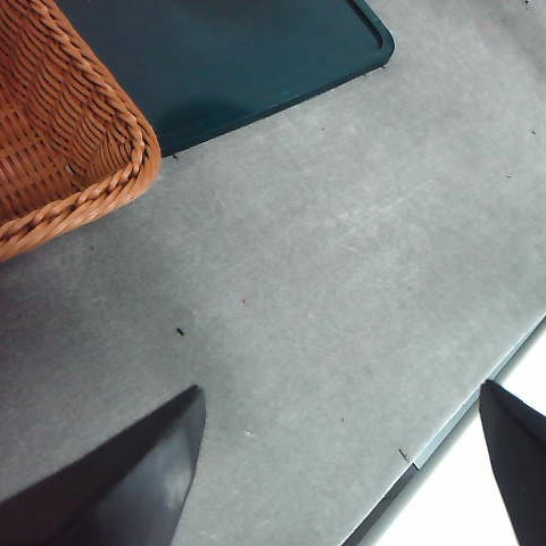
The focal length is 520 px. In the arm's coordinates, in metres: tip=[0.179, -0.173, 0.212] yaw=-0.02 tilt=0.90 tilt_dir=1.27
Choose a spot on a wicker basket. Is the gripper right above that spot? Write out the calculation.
Wicker basket: pixel (75, 171)
Where the gripper would land: (228, 488)
Error right in the image ≈ -0.111 m
Error up in the image ≈ 0.168 m
Image right, in the arm's axes = (cos(yaw), sin(yaw)) = (cos(-0.02), sin(-0.02)) = (1.000, -0.020)
Image up, in the arm's axes = (-sin(yaw), cos(yaw)) = (0.020, 1.000)
Move = error right · image right + error up · image up = -0.111 · (1.000, -0.020) + 0.168 · (0.020, 1.000) = (-0.108, 0.170) m
Goal = tip + move = (0.179, -0.173) + (-0.108, 0.170) = (0.071, -0.003) m
Length of the move = √((-0.108)² + 0.170²) = 0.201 m
Lined up (within 0.02 m)? 0.201 ≥ 0.02, so no
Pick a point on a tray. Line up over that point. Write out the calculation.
Tray: pixel (257, 57)
Where the gripper would land: (228, 488)
Error right in the image ≈ -0.014 m (measured parallel to the ground, though from here the point appears right of the landing spot)
Error up in the image ≈ 0.312 m
Image right, in the arm's axes = (cos(yaw), sin(yaw)) = (cos(-0.02), sin(-0.02)) = (1.000, -0.020)
Image up, in the arm's axes = (-sin(yaw), cos(yaw)) = (0.020, 1.000)
Move = error right · image right + error up · image up = -0.014 · (1.000, -0.020) + 0.312 · (0.020, 1.000) = (-0.008, 0.312) m
Goal = tip + move = (0.179, -0.173) + (-0.008, 0.312) = (0.171, 0.139) m
Length of the move = √((-0.008)² + 0.312²) = 0.312 m
Lined up already (within 0.02 m)? 0.312 ≥ 0.02, so no
